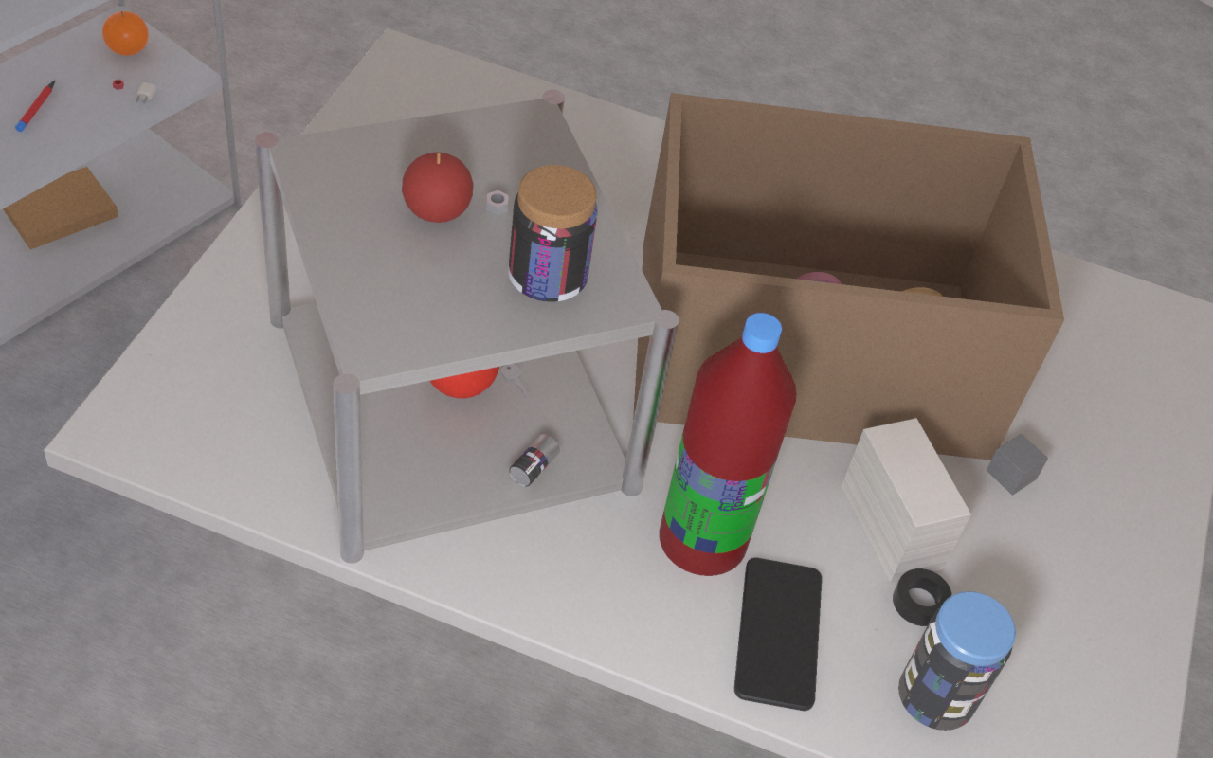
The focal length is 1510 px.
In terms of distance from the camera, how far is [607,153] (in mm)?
1825

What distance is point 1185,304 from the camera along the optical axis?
5.796 ft

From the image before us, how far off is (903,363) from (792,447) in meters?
0.158

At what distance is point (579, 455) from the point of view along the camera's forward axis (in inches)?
59.23

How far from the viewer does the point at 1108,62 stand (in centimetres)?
335.2

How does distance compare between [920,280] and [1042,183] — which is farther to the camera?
[1042,183]

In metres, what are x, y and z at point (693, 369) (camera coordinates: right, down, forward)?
(0.086, -0.009, 1.500)

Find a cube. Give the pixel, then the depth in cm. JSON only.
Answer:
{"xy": [1017, 463], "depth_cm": 153.4}

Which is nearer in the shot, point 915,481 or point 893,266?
point 915,481

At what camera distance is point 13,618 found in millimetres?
2185

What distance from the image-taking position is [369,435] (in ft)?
4.893

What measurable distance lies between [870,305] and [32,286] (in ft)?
5.525

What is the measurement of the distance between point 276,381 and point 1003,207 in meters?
0.785

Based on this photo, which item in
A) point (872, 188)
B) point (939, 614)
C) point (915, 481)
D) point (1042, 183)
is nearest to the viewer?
point (939, 614)

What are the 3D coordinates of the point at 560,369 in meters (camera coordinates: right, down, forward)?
(-0.048, -0.010, 1.574)

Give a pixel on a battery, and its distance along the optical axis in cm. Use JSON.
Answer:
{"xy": [534, 460], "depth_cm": 146.3}

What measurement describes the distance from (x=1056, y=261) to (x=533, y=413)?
0.682 metres

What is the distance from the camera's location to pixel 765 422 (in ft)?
4.181

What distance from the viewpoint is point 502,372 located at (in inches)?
61.33
